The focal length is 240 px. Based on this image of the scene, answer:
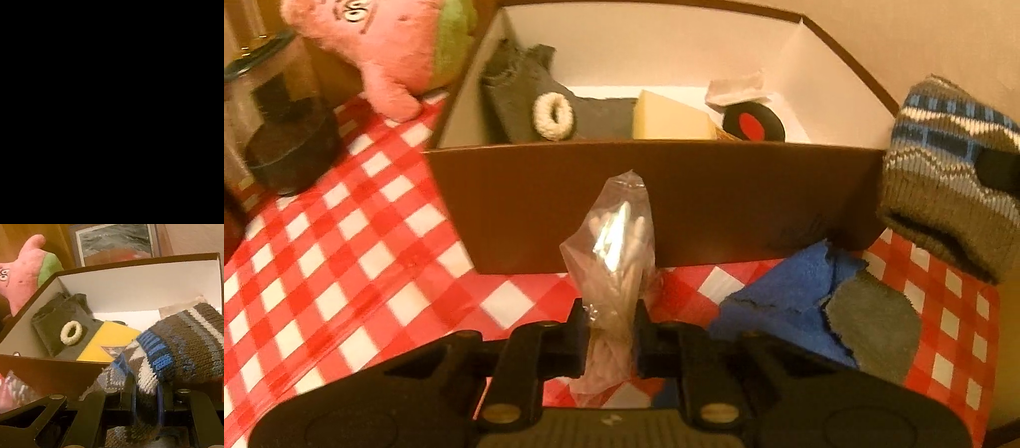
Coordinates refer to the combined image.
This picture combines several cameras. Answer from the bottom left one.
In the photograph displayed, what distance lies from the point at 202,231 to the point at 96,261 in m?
0.268

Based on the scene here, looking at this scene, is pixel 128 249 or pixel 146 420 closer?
pixel 146 420

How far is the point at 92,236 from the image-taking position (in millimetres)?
565

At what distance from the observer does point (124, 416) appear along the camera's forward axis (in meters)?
0.089

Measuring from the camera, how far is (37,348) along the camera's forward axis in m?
0.456

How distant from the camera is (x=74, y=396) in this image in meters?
0.333

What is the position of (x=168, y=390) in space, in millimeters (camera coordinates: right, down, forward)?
(23, 23, 102)

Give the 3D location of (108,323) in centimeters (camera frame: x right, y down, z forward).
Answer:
(-0.6, -2.1, 42.8)

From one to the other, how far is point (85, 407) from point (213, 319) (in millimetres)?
94

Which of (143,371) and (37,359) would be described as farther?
(37,359)

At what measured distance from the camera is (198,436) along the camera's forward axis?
62 millimetres

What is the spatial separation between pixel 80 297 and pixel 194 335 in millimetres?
420

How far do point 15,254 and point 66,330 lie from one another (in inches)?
12.43

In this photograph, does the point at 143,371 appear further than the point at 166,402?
Yes

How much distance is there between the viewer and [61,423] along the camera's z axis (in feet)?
0.270

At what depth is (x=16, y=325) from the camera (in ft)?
1.365

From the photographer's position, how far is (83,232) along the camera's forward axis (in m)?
0.568
